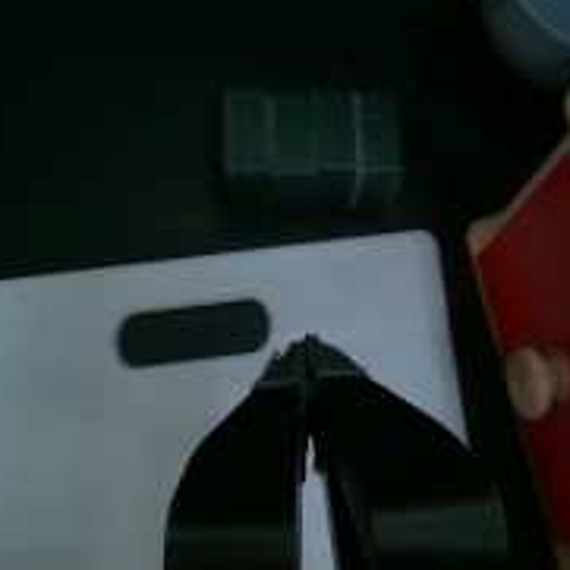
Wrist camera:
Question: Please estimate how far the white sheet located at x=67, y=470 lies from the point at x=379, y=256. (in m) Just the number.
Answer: 0.186

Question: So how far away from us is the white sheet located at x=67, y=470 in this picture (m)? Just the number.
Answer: 0.246

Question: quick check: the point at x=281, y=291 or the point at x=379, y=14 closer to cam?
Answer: point at x=281, y=291

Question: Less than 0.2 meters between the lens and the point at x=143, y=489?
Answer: no

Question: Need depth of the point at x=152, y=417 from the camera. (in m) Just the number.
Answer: 0.255

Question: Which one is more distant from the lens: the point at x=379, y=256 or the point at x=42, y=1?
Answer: point at x=42, y=1

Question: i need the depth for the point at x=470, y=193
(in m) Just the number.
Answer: 0.292

